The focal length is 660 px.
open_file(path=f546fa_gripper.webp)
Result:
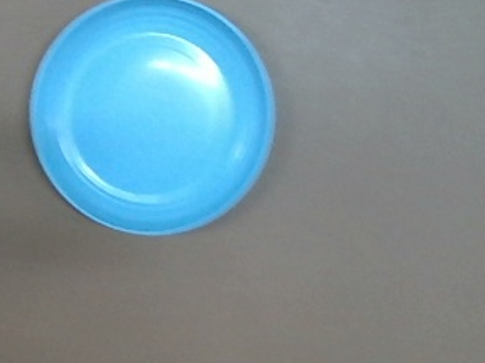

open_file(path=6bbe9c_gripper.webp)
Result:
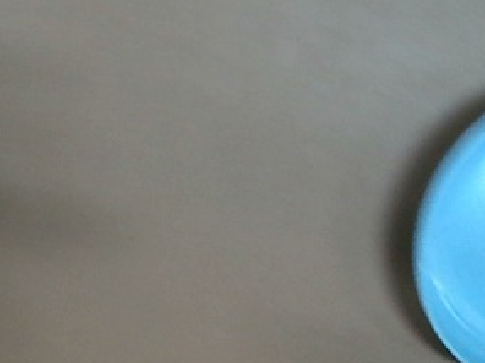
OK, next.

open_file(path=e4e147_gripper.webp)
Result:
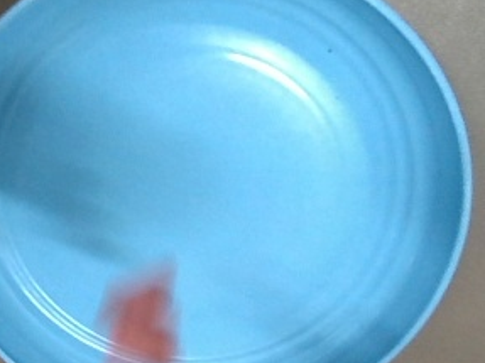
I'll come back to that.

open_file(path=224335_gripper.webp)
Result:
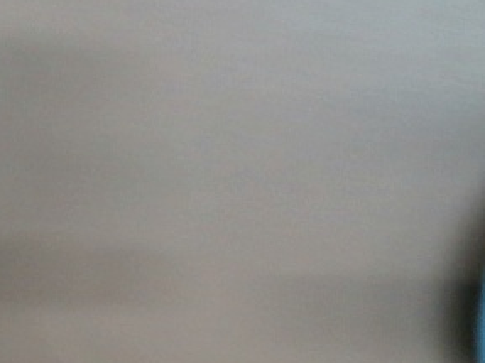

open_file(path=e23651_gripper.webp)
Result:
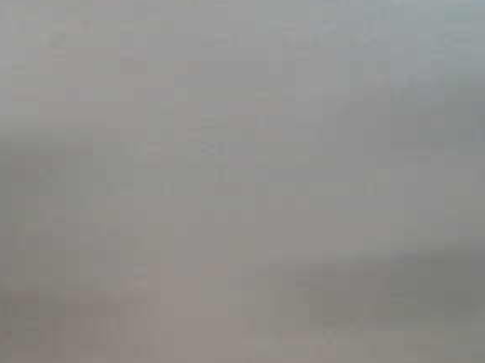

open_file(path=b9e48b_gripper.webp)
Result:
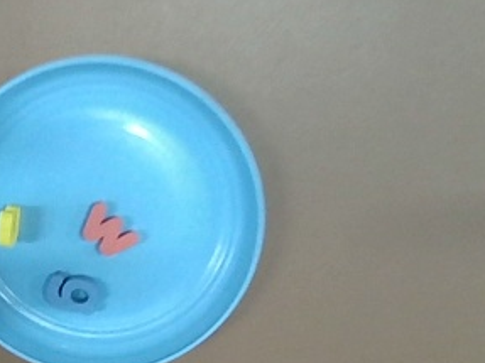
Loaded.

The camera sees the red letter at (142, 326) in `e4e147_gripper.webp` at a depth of 27.4 centimetres.
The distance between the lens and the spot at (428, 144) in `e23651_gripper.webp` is 32.3 centimetres.
